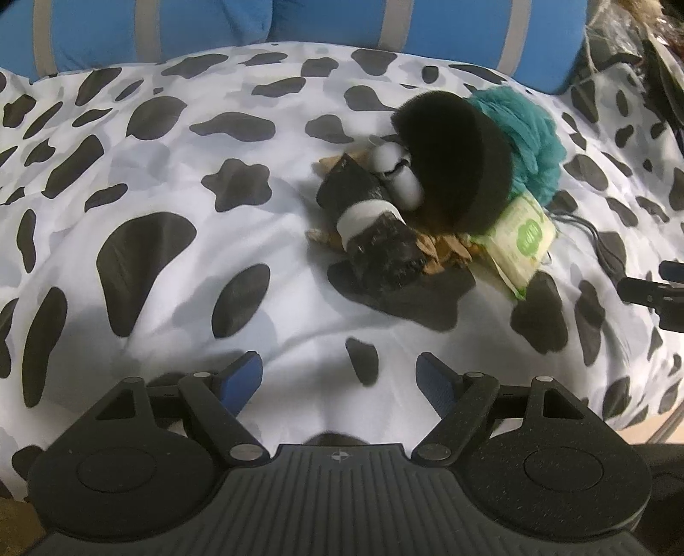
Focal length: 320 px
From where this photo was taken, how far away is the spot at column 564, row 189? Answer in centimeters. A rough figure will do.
29 centimeters.
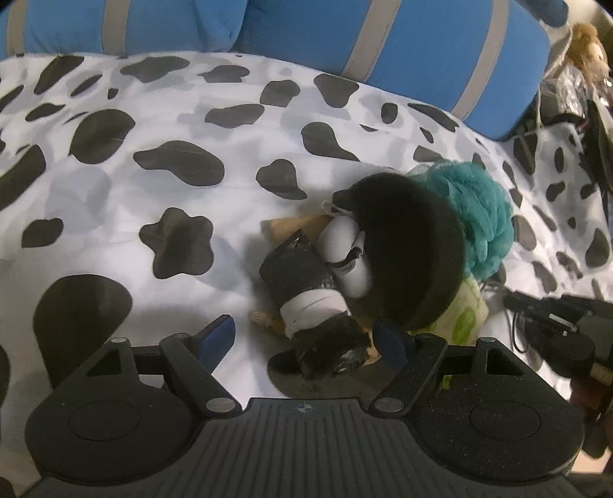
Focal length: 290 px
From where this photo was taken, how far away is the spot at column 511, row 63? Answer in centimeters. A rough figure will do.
34 centimeters.
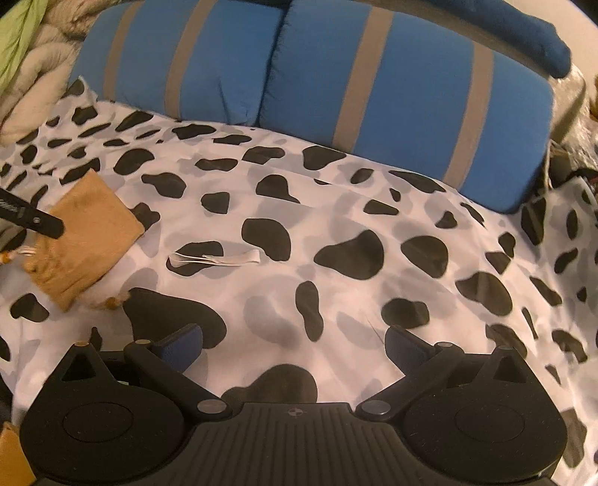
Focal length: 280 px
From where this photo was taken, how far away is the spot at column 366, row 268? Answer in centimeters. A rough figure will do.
31 centimeters.
